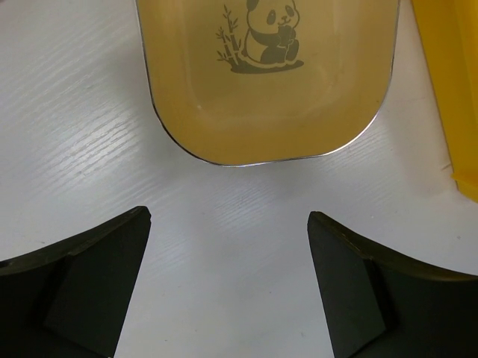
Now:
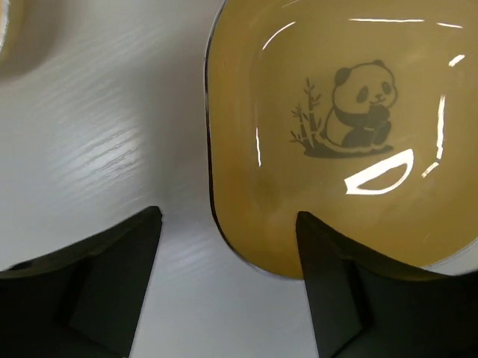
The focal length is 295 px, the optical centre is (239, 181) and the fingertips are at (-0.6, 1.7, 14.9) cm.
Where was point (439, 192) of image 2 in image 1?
[344, 96]
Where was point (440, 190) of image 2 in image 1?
[344, 95]
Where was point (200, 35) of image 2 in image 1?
out of view
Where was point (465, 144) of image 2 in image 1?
[357, 54]
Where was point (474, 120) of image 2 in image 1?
[362, 35]
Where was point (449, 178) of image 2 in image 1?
[349, 84]
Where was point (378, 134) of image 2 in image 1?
[289, 51]
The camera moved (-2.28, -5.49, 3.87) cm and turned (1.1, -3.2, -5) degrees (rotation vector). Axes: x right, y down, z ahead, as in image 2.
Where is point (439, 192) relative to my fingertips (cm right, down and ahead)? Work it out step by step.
Same point in image 1: (344, 96)
Lens distortion: small
Corrected for the turn = (344, 96) rotated by (-1.1, 3.2, 5) degrees = (369, 111)
Disparity in y = 111 - 192 = -81 px
Pixels from centre = 111 - 181 = -70 px
Depth = (focal length * move down - pixels from centre * move ahead) / disparity = (295 * (-5.49) - (-70) * 3.87) / (-81) = (-1619.55 - (-270.9)) / (-81) = -1348.65 / (-81) = 16.7 cm
Right of the camera ≈ 11.5 cm
Down from the camera ≈ 0.6 cm
From the fingertips = (right, down, depth) - fingertips = (11.5, 0.6, 16.7) - (-0.6, 1.7, 14.9) = (12.1, -1.1, 1.8) cm
Between the fingers? no
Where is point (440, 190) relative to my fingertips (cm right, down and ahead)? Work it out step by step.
Same point in image 1: (344, 95)
Lens distortion: small
Corrected for the turn = (344, 95) rotated by (-1.1, 3.2, 5) degrees = (369, 110)
Disparity in y = 110 - 190 = -80 px
Pixels from centre = 110 - 181 = -71 px
Depth = (focal length * move down - pixels from centre * move ahead) / disparity = (295 * (-5.49) - (-71) * 3.87) / (-80) = (-1619.55 - (-274.77)) / (-80) = -1344.78 / (-80) = 16.8 cm
Right of the camera ≈ 11.6 cm
Down from the camera ≈ 0.5 cm
From the fingertips = (right, down, depth) - fingertips = (11.6, 0.5, 16.8) - (-0.6, 1.7, 14.9) = (12.2, -1.2, 1.9) cm
Between the fingers? no
